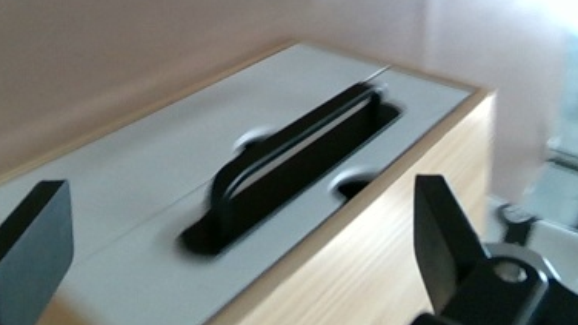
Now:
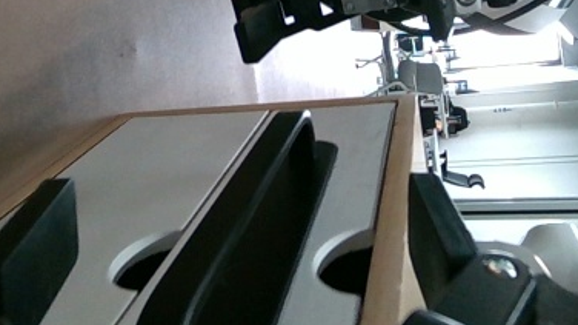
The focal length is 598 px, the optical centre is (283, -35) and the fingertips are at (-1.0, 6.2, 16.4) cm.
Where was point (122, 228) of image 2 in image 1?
[250, 118]
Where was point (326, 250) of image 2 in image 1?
[348, 172]
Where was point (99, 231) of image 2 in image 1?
[239, 116]
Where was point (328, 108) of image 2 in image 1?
[422, 81]
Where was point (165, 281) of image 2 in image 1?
[240, 157]
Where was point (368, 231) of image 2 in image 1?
[378, 171]
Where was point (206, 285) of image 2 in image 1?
[257, 165]
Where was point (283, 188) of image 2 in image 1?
[358, 124]
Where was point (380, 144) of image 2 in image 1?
[432, 121]
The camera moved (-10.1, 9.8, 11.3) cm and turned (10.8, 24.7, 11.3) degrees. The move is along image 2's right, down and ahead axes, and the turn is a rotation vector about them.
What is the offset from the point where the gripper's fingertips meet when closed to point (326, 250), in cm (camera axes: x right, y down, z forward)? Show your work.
Same point in image 1: (348, 172)
Lens distortion: small
With the camera's turn undone = (348, 172) rotated by (-10.8, -24.7, -11.3) degrees = (136, 327)
Parallax in x = 136 - 326 = -190 px
Pixels from centre = 136 - 283 = -147 px
Depth = (focal length * move right - pixels from centre * move ahead) / parallax = (598 * (-10.1) - (-147) * 11.3) / (-190) = (-6039.8 - (-1661.1)) / (-190) = -4378.7 / (-190) = 23.0 cm
Right of the camera = (x - centre x) * depth / focal length = (326 - 283) * 23.0 / 598 = 1.7 cm
Down from the camera = (y - centre y) * depth / focal length = (250 - (-35)) * 23.0 / 598 = 11.0 cm
Offset = (right, down, depth) - fingertips = (1.7, 11.0, 23.0) - (-1.0, 6.2, 16.4) = (2.7, 4.8, 6.6) cm
Would the fingertips close on that exact spot? no
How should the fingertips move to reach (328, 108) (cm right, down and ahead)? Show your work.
Same point in image 1: (422, 81)
Lens distortion: small
With the camera's turn undone = (422, 81) rotated by (-10.8, -24.7, -11.3) degrees = (194, 197)
Parallax in x = 194 - 328 = -134 px
Pixels from centre = 194 - 283 = -89 px
Depth = (focal length * move right - pixels from centre * move ahead) / parallax = (598 * (-10.1) - (-89) * 11.3) / (-134) = (-6039.8 - (-1005.7)) / (-134) = -5034.1 / (-134) = 37.6 cm
Right of the camera = (x - centre x) * depth / focal length = (328 - 283) * 37.6 / 598 = 2.8 cm
Down from the camera = (y - centre y) * depth / focal length = (108 - (-35)) * 37.6 / 598 = 9.0 cm
Offset = (right, down, depth) - fingertips = (2.8, 9.0, 37.6) - (-1.0, 6.2, 16.4) = (3.8, 2.8, 21.2) cm
Would the fingertips close on that exact spot? no
